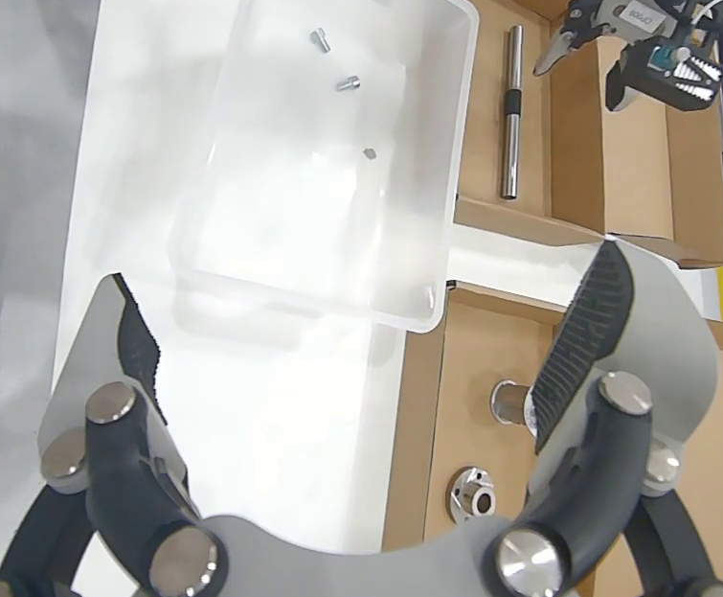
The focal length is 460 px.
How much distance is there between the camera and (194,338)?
1.122 feet

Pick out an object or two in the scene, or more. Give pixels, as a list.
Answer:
- clear plastic bin [439, 154]

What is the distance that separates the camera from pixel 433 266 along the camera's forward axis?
1.158 ft

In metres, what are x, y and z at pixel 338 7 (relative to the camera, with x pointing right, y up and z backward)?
(-0.025, 0.276, -0.399)

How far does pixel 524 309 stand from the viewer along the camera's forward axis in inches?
16.73

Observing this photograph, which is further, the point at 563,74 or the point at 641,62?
the point at 563,74

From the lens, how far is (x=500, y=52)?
500 millimetres

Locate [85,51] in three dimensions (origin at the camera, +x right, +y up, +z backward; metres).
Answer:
(-0.574, 0.499, -0.872)

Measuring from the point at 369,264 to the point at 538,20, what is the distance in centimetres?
41.3

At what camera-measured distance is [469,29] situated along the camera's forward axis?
35.6cm

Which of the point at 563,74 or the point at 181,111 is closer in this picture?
the point at 181,111

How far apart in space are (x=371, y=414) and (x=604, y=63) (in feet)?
1.574

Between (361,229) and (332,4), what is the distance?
0.720 ft

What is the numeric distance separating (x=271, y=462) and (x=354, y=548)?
101 millimetres

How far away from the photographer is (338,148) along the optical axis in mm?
408

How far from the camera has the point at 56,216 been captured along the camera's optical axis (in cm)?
87.1

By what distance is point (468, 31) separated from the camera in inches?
14.05

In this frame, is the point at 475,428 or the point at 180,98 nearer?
the point at 180,98
